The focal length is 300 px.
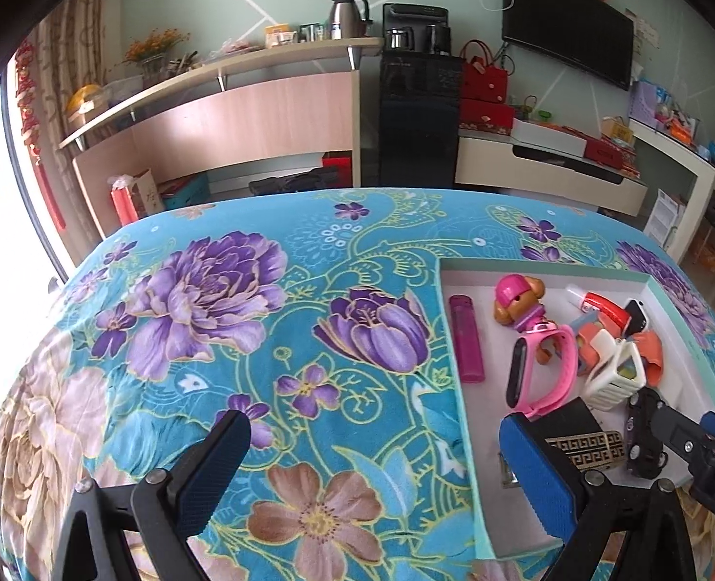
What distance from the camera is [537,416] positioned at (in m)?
0.152

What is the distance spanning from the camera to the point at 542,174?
3.872 ft

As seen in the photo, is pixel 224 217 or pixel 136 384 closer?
pixel 136 384

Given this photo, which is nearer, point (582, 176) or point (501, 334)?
point (501, 334)

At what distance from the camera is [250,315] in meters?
0.251

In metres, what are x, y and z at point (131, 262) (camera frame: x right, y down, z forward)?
(-0.318, -0.049, 0.334)

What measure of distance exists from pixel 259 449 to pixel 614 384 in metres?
0.232

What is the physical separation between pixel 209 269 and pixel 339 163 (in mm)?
1215

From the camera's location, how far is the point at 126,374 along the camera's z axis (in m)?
0.201

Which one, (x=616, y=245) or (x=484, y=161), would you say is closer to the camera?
(x=616, y=245)

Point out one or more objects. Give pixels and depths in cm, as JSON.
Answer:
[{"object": "teal cloth", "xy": [319, 332], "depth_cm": 23.3}]

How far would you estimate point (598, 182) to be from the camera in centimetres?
115.7

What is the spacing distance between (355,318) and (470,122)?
1.400 m

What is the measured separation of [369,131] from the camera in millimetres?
1363

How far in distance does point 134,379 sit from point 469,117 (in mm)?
1538

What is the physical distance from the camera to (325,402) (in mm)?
186

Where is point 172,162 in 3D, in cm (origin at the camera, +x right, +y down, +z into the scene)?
(-98.8, -71.2, 128.5)

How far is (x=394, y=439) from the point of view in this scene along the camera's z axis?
0.538 ft
